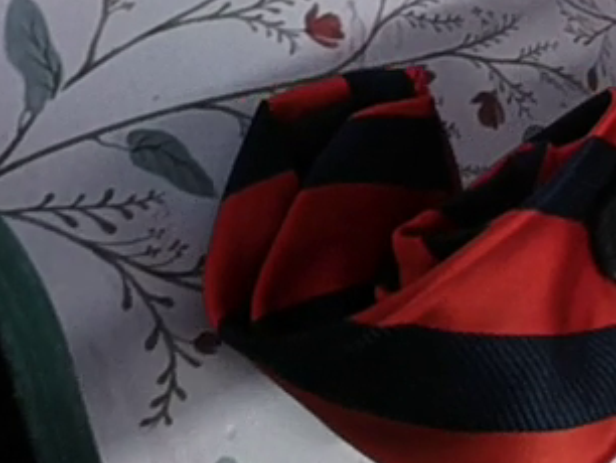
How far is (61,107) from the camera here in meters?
0.138

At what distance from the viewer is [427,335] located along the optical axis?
0.115 m

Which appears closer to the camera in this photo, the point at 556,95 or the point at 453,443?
the point at 453,443

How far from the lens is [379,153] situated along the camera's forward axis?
0.459ft

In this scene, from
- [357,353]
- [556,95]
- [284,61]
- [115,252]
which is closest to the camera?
[357,353]

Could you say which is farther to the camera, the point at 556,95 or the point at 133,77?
the point at 556,95

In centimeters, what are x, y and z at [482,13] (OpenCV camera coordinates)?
(5.2, -6.6, 19.5)

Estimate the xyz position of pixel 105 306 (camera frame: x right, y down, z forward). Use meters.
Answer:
(-0.042, 0.016, 0.139)

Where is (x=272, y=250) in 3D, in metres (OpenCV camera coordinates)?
(-0.007, 0.004, 0.132)

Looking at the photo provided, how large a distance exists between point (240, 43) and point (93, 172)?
0.047 m

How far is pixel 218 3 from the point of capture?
0.516 ft

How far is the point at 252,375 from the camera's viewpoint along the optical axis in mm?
152

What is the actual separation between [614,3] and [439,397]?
0.184 metres

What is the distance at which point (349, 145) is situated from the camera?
0.138 metres

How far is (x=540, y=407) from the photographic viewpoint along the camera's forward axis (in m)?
0.117

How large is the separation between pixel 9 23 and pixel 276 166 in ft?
0.219

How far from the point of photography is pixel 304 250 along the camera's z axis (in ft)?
0.431

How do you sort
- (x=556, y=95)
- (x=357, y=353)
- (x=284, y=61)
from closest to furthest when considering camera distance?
(x=357, y=353) < (x=284, y=61) < (x=556, y=95)

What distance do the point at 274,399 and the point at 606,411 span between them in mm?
73

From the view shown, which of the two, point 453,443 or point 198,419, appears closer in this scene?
point 453,443

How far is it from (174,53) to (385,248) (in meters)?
0.065

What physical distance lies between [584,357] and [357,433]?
46mm

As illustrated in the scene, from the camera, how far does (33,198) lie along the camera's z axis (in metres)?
0.134
